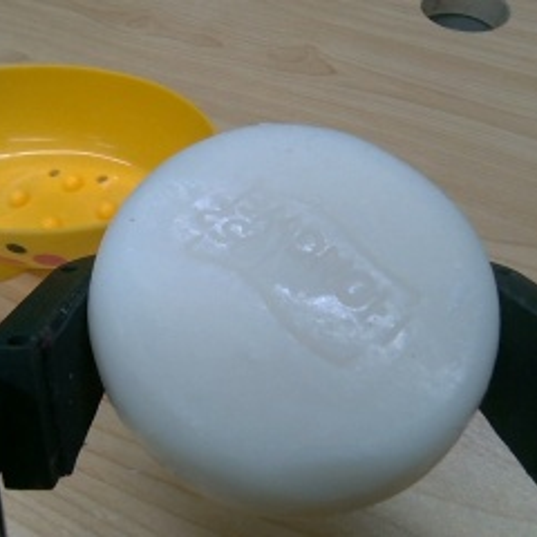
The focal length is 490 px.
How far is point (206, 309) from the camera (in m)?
0.07
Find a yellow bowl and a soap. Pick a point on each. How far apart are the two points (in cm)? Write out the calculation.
Yellow bowl: at (3, 157), depth ≈ 19.2 cm
Soap: at (294, 309), depth ≈ 7.0 cm
Difference in the image plane ≈ 11.3 cm
Depth difference = 19.2 - 7.0 = 12.2 cm
Straight-line distance = √(difference in the image plane² + depth difference²) = √(11.3² + 12.2²) = 16.6 cm
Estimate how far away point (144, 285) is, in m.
0.07
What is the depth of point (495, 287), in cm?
7.7
